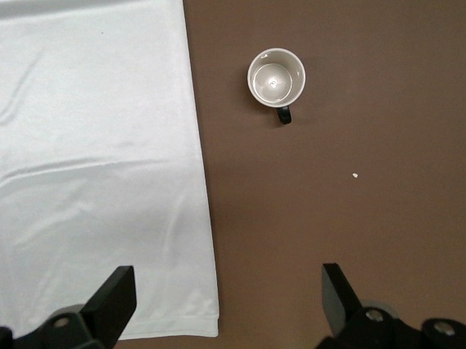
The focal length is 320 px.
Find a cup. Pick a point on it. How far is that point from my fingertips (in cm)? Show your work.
Where the fingertips would meet: pixel (229, 269), depth ≈ 16.4 cm
Cup: pixel (276, 72), depth ≈ 59.5 cm
Ahead = object depth - fingertip depth = 59.5 - 16.4 = 43.1 cm
Right of the fingertips ≈ 6.0 cm
Down from the fingertips ≈ -21.2 cm
Total distance = sqrt(ahead^2 + right^2 + down^2) = sqrt(43.1^2 + 6.0^2 + (-21.2)^2) = 48.4 cm
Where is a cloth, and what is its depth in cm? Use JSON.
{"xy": [96, 189], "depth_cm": 62.6}
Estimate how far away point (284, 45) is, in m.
0.59
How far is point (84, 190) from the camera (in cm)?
62.6
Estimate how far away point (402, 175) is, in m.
0.61
